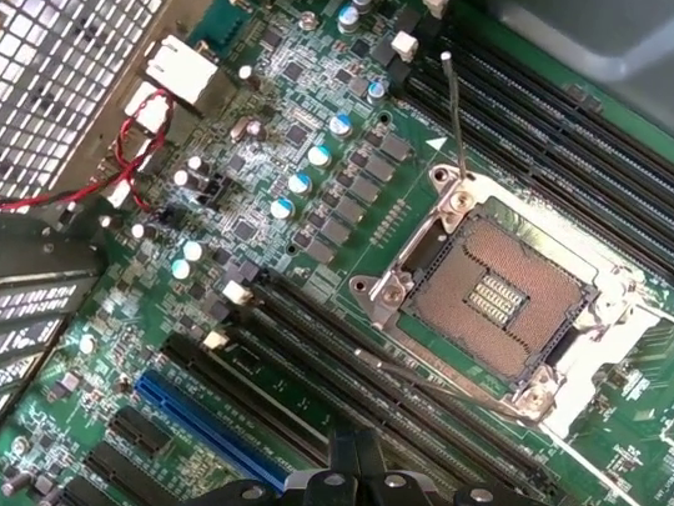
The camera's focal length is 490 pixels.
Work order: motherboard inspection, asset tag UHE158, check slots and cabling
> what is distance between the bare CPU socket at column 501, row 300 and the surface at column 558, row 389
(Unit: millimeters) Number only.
40
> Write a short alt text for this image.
A gripper hovers over a green computer motherboard inside a metal case.
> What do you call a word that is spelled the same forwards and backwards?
A word spelled the same forwards and backwards is called a palindrome.
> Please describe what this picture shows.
It shows the inside of a computer, with a green circuit board, long black slots, a blue slot and a red and black cable, and part of a gripper at the bottom edge.
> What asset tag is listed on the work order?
The asset tag is UHE158.
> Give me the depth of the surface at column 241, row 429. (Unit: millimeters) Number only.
212
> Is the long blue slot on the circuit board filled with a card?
No, it's empty.
